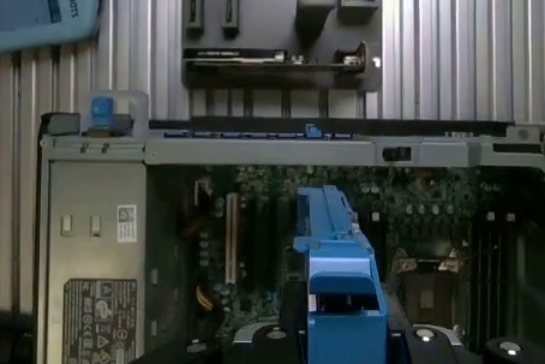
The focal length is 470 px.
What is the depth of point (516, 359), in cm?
9.6
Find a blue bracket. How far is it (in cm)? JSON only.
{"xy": [346, 336], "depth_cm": 11.1}
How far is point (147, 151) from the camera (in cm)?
31.9
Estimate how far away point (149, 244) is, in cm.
33.4
